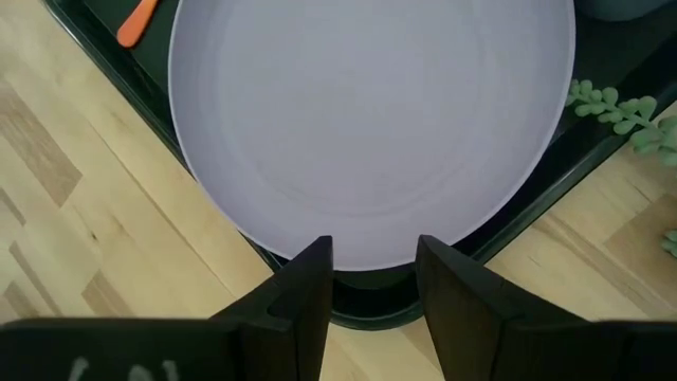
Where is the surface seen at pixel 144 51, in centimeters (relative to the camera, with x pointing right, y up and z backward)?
(-17.8, 12.7, -30.6)

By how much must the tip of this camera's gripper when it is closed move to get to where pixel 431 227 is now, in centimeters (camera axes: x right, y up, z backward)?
(4.6, -0.3, -10.6)

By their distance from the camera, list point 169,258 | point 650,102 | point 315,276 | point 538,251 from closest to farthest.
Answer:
point 315,276, point 650,102, point 538,251, point 169,258

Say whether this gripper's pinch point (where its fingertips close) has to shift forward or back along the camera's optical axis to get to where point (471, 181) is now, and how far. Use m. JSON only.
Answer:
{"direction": "forward", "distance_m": 0.100}

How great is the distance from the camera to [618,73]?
19.5 cm

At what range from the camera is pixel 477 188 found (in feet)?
0.669

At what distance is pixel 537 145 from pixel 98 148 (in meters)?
0.371

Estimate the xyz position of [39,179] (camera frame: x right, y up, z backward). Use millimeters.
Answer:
(-317, 13, -356)

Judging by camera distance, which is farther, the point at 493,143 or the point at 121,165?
the point at 121,165

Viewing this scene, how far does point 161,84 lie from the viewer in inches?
11.75

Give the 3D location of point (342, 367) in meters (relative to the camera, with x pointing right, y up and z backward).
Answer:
(0.001, -0.133, -0.257)

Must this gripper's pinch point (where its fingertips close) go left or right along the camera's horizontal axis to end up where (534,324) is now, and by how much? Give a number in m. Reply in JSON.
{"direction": "right", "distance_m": 0.022}

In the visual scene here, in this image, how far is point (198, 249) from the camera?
29.5 centimetres

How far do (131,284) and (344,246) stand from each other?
22.3cm

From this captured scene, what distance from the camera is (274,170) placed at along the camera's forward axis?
10.10 inches

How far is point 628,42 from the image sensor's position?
0.193m

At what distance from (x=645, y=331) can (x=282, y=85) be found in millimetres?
258

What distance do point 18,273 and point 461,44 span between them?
1.613 ft

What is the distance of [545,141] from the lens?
0.587ft

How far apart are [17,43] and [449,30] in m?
0.442

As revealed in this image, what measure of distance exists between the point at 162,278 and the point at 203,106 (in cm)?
16.3

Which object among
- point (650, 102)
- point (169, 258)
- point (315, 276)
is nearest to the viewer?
point (315, 276)

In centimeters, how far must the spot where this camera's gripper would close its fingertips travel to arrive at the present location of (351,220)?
13.5

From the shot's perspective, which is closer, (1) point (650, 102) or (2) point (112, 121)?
(1) point (650, 102)

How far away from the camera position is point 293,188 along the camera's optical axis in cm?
25.4

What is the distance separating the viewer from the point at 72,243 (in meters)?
0.343

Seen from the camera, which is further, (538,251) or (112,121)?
(112,121)
